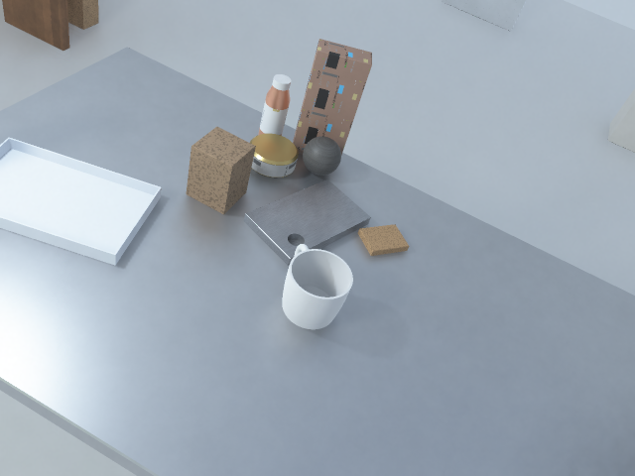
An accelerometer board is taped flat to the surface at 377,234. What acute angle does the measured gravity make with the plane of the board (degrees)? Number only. 90
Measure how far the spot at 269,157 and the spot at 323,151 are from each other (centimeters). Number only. 9.1
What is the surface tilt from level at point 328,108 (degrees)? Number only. 90
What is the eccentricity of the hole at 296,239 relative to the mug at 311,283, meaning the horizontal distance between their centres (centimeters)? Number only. 11.3
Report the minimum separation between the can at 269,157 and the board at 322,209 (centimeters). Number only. 4.8
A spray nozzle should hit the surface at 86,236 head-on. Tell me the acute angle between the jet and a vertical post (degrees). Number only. 0
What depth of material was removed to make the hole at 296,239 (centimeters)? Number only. 1.2
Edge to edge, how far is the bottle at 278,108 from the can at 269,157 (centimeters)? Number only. 1.7
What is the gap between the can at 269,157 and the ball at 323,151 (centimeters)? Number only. 0.8
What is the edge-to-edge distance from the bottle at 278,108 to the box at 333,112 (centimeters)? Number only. 2.2
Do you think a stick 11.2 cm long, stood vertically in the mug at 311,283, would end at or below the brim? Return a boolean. false
